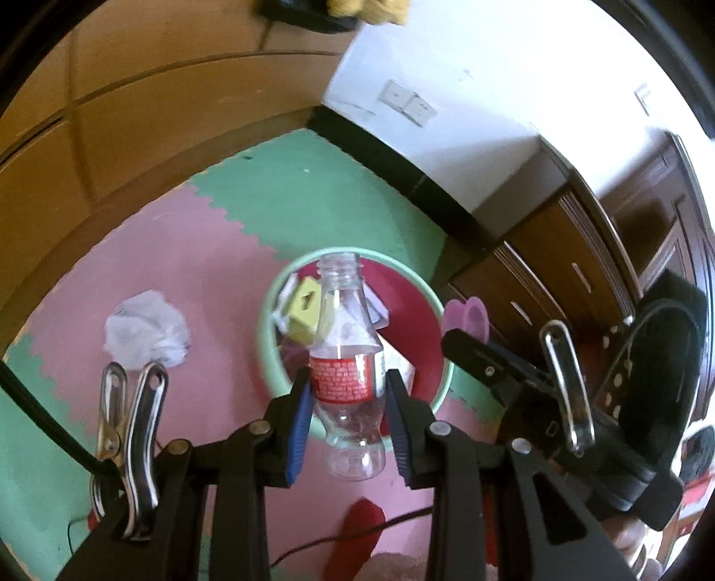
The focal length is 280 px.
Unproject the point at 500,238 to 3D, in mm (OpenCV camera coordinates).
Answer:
(327, -143, 510)

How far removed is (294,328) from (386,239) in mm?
556

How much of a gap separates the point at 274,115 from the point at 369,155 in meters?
0.373

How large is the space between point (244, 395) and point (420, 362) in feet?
0.985

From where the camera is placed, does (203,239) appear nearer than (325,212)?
Yes

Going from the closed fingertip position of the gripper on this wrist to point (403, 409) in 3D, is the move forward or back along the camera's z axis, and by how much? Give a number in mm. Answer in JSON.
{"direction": "back", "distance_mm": 39}

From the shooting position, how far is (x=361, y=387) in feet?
0.361

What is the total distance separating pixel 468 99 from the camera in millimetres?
581

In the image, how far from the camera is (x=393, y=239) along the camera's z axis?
77.9 cm

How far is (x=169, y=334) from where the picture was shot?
1.243ft

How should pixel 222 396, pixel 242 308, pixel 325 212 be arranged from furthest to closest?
pixel 325 212
pixel 242 308
pixel 222 396

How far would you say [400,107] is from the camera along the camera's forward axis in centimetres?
69.5

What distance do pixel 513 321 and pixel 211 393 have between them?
2.337ft

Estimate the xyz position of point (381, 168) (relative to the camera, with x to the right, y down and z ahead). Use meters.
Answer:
(0.120, -0.483, 0.882)

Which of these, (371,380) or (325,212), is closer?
(371,380)

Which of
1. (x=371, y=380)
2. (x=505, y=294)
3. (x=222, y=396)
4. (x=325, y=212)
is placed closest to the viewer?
(x=371, y=380)

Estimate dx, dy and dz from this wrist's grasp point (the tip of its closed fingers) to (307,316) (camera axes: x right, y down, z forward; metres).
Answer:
(-0.039, -0.024, 0.135)

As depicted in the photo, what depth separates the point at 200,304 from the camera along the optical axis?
46.8 centimetres

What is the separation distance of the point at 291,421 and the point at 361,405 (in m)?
0.037

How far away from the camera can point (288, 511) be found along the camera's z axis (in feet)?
1.229

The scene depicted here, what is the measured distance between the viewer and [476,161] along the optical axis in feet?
2.325

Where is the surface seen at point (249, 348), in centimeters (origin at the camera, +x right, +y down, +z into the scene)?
(-18.0, 7.9, 47.5)

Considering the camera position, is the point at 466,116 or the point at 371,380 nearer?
the point at 371,380

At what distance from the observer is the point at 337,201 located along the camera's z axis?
2.456ft

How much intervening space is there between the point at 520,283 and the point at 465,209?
405 millimetres

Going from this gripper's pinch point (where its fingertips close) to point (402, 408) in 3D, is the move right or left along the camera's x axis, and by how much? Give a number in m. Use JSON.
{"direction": "right", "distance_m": 0.020}

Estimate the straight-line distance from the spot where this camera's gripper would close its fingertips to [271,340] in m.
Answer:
0.134
